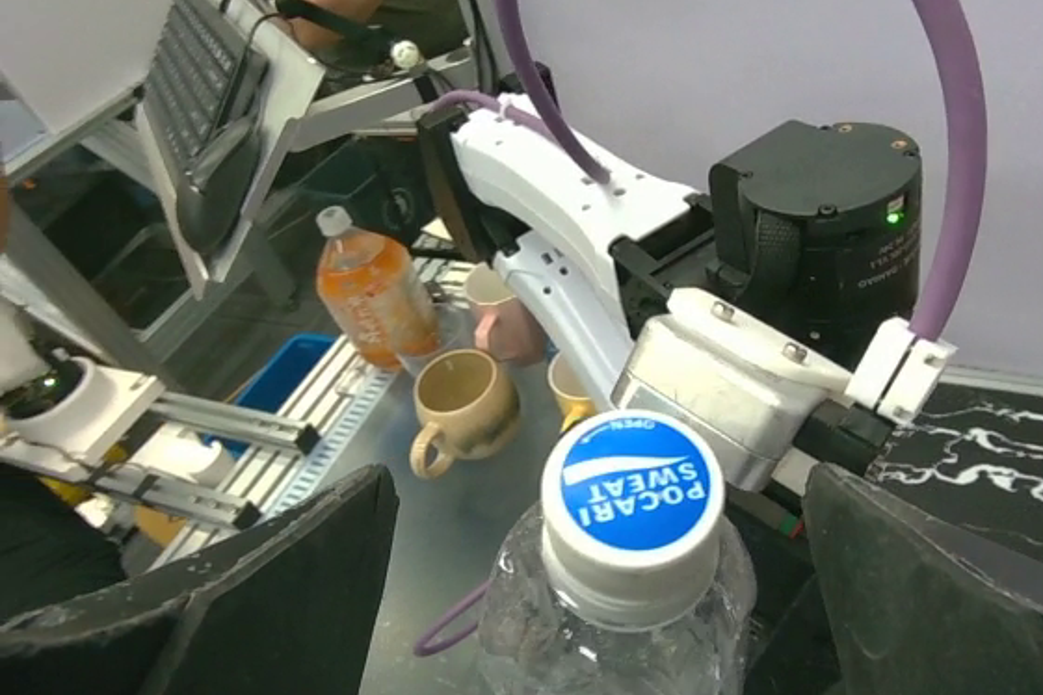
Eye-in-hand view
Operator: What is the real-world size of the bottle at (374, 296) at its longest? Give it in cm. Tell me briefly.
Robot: The object referred to as the bottle at (374, 296) is roughly 17.7 cm long.
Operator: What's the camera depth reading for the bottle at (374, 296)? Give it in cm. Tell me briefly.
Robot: The estimated depth of the bottle at (374, 296) from the camera is 79.0 cm.
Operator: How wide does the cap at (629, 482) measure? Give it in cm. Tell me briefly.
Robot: To fit around the cap at (629, 482), the fingers should spread 2.7 cm.
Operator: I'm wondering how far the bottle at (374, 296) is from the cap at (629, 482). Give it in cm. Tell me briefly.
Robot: The real-world distance between the cap at (629, 482) and the bottle at (374, 296) is approximately 72.9 cm.
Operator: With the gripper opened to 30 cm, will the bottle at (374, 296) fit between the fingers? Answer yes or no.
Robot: Yes.
